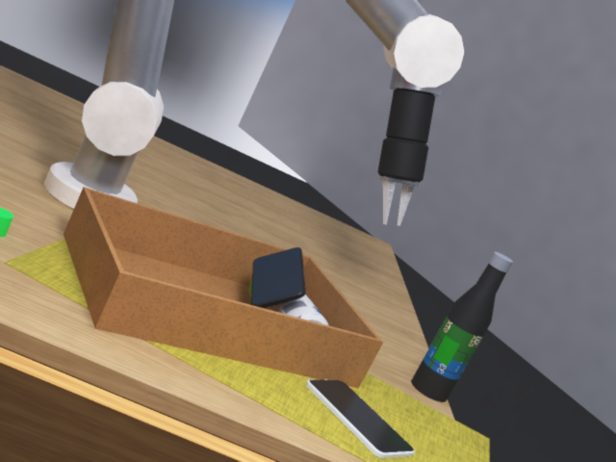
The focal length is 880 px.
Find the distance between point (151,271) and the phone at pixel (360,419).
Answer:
~0.365 meters
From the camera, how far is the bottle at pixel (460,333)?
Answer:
~1.264 meters
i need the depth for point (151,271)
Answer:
~1.237 meters
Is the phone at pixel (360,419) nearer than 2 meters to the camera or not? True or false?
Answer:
True
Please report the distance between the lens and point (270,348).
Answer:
~1.116 meters
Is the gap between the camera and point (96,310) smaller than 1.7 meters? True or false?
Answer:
True
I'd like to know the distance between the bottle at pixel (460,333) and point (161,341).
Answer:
~0.449 meters
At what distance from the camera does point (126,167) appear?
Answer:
~1.367 meters
